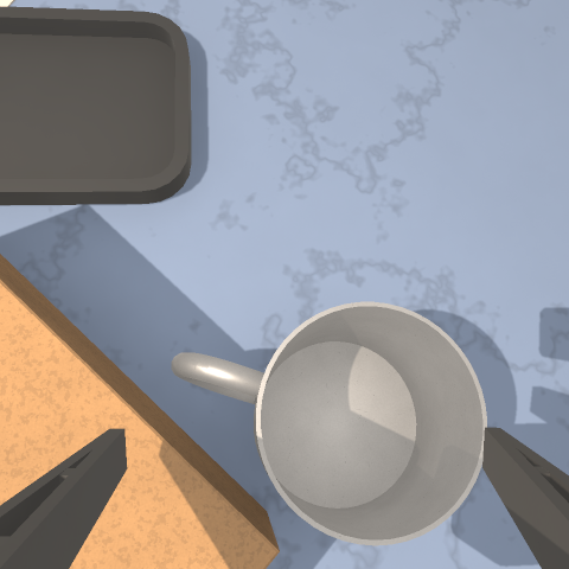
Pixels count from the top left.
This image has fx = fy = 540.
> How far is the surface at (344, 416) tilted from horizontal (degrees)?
0
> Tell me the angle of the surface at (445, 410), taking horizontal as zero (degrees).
89
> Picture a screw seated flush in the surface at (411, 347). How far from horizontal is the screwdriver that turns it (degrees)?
1
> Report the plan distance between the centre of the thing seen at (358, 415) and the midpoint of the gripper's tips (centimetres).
3
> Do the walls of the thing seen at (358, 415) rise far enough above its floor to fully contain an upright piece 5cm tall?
Yes.
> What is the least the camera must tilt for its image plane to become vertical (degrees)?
74
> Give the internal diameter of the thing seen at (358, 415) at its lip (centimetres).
8
